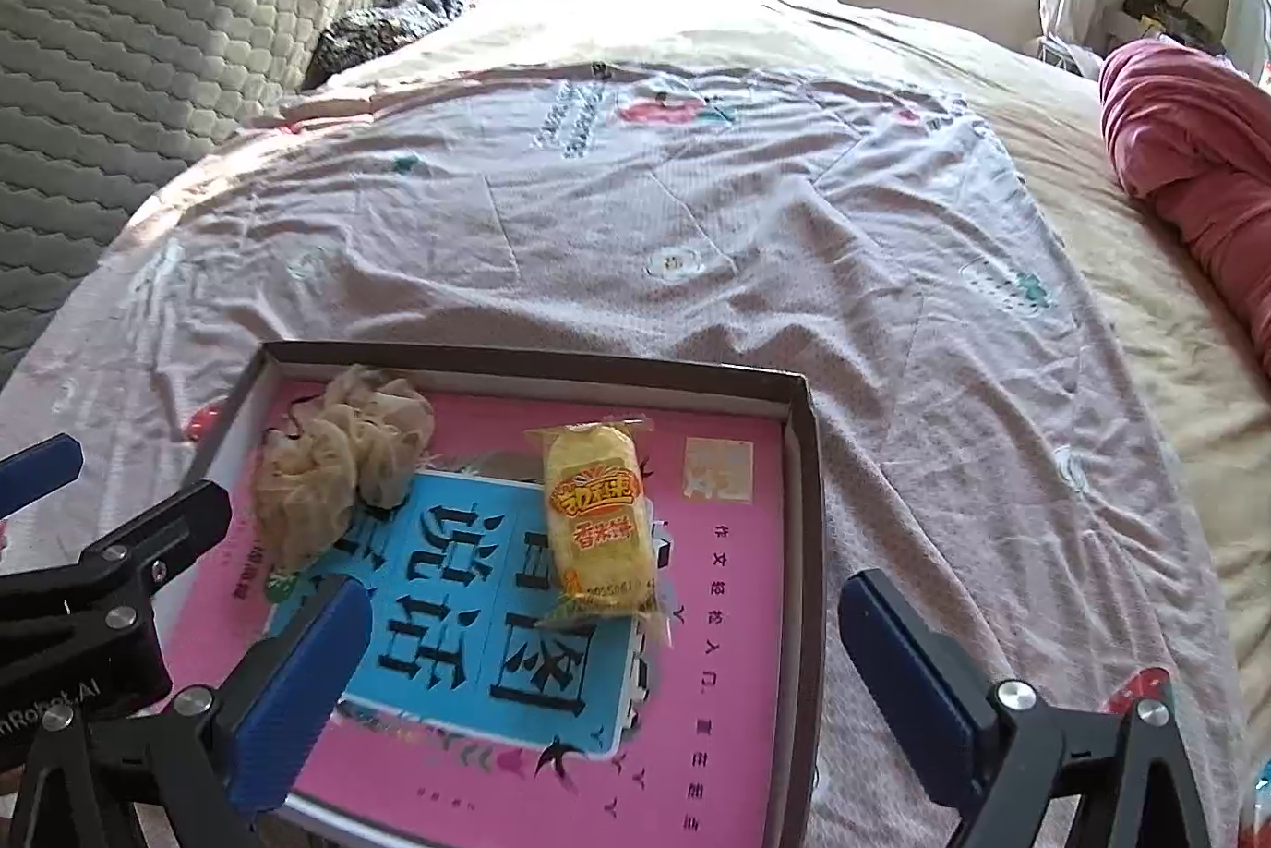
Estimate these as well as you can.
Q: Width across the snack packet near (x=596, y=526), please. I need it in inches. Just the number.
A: 1.6
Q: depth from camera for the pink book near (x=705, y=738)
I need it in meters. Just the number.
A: 0.186
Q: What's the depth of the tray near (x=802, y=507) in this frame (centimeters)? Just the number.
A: 22.7
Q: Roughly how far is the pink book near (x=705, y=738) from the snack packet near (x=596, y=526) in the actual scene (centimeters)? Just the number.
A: 9.4
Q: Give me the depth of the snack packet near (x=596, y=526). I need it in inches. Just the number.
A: 8.6
